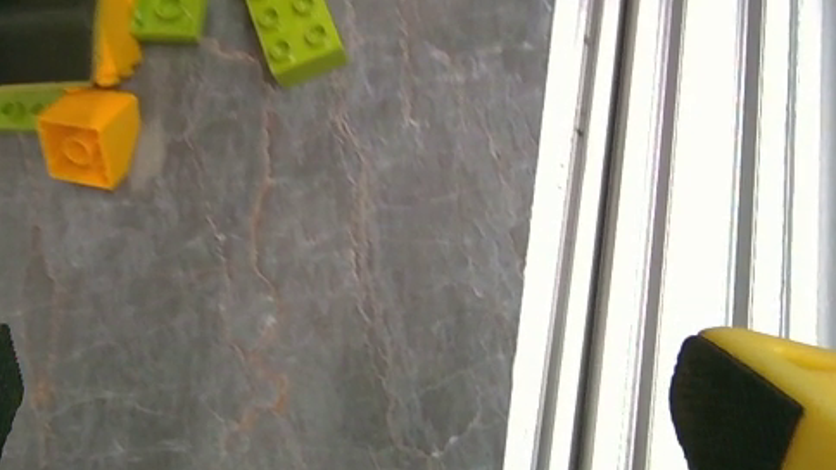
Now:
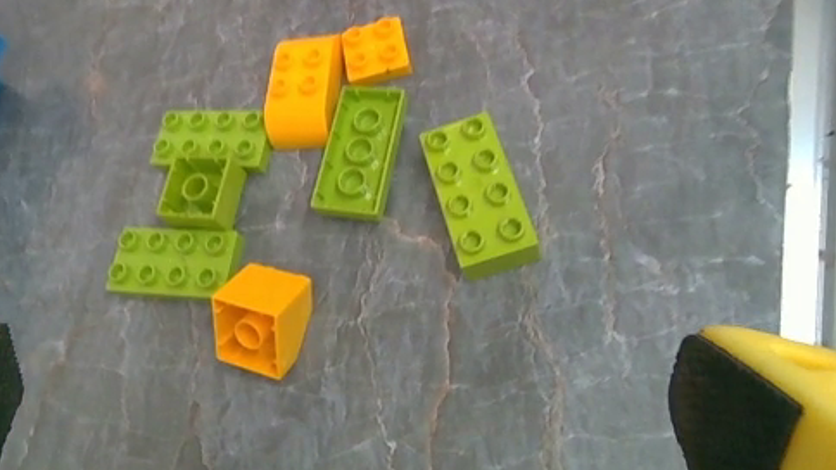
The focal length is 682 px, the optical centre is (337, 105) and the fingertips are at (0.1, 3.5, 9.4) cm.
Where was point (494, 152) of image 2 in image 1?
out of view
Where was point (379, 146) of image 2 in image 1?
out of view
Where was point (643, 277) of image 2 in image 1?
[436, 69]
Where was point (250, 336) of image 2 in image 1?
[79, 152]
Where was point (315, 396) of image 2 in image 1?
[149, 206]
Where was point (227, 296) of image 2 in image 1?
[52, 116]
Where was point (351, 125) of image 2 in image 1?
out of view
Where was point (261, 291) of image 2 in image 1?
[84, 108]
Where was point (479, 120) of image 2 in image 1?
out of view
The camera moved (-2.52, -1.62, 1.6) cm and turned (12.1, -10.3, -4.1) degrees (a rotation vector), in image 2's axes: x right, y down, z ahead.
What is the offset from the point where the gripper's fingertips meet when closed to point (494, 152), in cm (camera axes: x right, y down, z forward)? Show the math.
Same point in image 1: out of view, so can't triangulate
Depth by eye ≈ 28.0 cm
Right of the camera = (x - centre x) * depth / focal length = (494 - 337) * 28.0 / 682 = 6.4 cm
Down from the camera = (y - centre y) * depth / focal length = (152 - 105) * 28.0 / 682 = 1.9 cm
Offset = (right, down, depth) - fingertips = (6.4, 1.9, 28.0) - (0.1, 3.5, 9.4) = (6.3, -1.6, 18.6) cm
Between the fingers? no
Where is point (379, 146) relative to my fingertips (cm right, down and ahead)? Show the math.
Same point in image 1: out of view, so can't triangulate
Depth by eye ≈ 31.7 cm
Right of the camera = (x - centre x) * depth / focal length = (379 - 337) * 31.7 / 682 = 2.0 cm
Down from the camera = (y - centre y) * depth / focal length = (146 - 105) * 31.7 / 682 = 1.9 cm
Offset = (right, down, depth) - fingertips = (2.0, 1.9, 31.7) - (0.1, 3.5, 9.4) = (1.9, -1.6, 22.3) cm
Between the fingers? no
